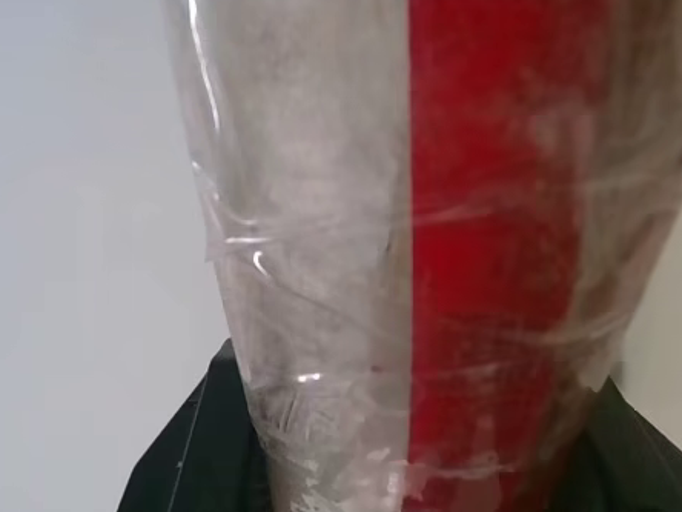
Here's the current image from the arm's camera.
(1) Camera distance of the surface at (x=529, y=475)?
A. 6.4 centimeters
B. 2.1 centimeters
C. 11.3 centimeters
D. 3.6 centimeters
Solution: A
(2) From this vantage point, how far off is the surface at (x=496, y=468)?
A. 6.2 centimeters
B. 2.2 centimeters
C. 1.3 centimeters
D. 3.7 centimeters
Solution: A
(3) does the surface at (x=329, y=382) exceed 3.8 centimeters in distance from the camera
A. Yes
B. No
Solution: A
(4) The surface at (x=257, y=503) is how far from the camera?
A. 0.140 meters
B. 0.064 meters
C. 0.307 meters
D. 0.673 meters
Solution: B
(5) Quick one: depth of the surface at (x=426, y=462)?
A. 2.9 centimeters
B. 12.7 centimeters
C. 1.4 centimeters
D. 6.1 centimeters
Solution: D
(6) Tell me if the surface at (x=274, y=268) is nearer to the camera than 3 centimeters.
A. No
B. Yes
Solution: A
